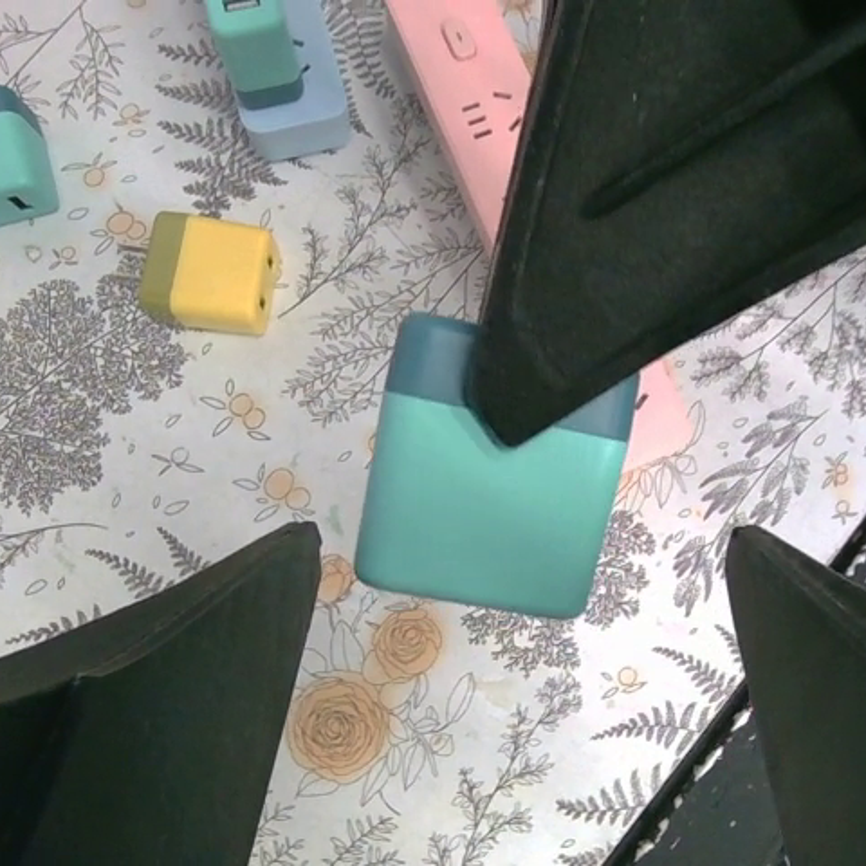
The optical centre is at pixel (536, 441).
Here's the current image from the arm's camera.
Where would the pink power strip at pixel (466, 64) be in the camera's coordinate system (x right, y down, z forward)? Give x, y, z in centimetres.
[-2.9, -15.8, 32.2]

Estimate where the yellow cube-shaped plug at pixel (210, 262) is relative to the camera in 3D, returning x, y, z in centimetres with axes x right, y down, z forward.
[-12.8, -7.0, 30.2]

